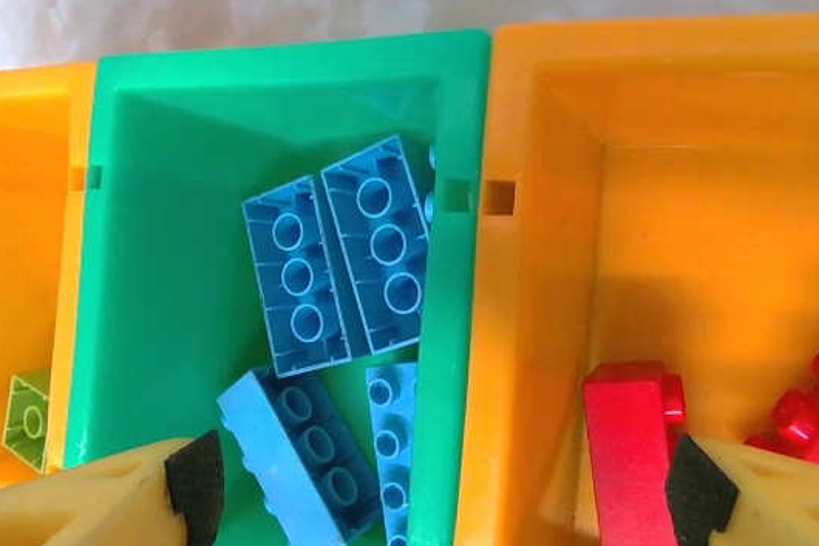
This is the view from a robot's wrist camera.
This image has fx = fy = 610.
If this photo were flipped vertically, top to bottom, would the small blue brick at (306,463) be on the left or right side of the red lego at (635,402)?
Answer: left
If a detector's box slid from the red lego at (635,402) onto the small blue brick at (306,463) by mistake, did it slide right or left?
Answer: left
